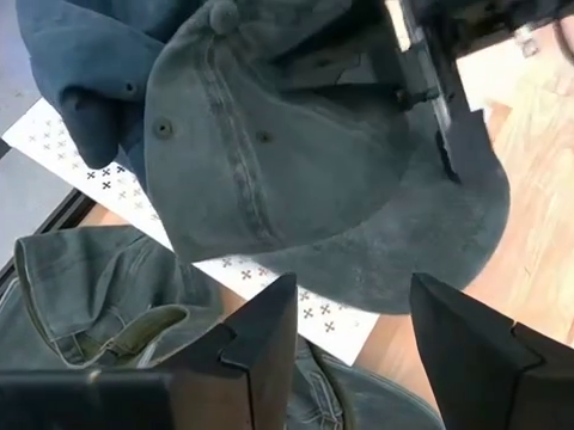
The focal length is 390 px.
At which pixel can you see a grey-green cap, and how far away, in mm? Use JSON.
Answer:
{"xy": [291, 157], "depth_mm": 209}

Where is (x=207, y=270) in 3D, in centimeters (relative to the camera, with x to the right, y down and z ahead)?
(-5.2, 3.7, 26.1)

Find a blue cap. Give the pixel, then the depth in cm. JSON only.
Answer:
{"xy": [80, 60], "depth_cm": 18.7}

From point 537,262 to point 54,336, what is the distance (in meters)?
0.476

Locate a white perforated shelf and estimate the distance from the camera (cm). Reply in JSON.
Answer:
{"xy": [111, 179], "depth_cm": 29.5}

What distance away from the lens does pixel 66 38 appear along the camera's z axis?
18.6 centimetres

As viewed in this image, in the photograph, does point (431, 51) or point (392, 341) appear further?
point (392, 341)

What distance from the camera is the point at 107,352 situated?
0.365 m

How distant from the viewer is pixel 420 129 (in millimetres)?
225

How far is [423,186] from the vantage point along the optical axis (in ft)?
0.750

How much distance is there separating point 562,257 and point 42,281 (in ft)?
1.677

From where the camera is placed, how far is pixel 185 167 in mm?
198

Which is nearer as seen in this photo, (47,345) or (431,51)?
(431,51)

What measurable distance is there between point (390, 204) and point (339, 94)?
72 millimetres

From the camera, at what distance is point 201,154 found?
0.198 metres

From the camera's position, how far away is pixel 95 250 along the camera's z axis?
410 mm

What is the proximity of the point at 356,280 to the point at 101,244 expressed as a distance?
29.3 cm

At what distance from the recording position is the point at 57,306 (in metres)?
0.382

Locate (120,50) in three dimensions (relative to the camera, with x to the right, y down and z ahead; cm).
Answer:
(-8.1, -8.0, 19.5)

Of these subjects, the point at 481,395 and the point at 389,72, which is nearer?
the point at 481,395
